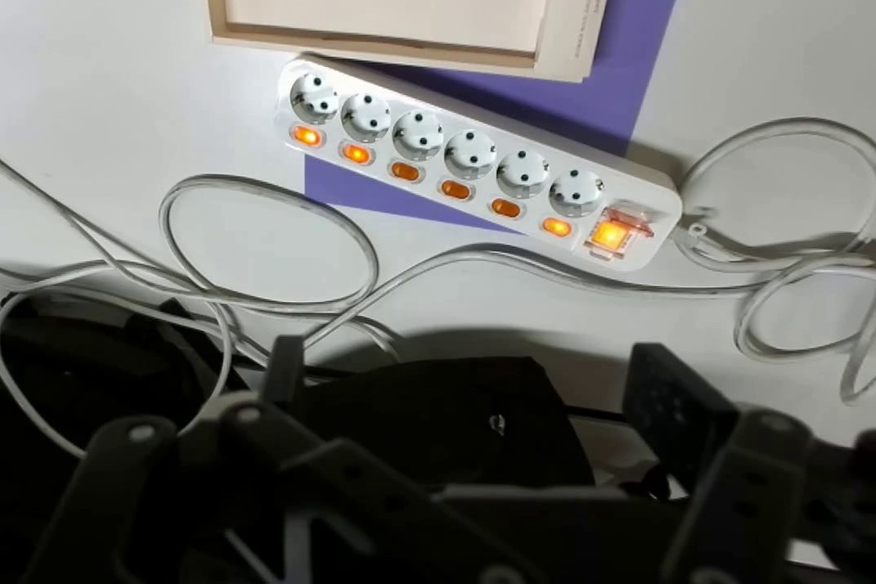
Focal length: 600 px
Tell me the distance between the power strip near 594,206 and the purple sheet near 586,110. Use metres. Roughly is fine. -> 0.07 m
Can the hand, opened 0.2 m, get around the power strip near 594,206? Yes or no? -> yes
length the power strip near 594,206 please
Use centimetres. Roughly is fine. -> 31 cm
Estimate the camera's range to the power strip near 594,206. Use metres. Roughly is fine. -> 0.46 m
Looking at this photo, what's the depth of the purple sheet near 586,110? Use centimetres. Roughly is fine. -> 45 cm
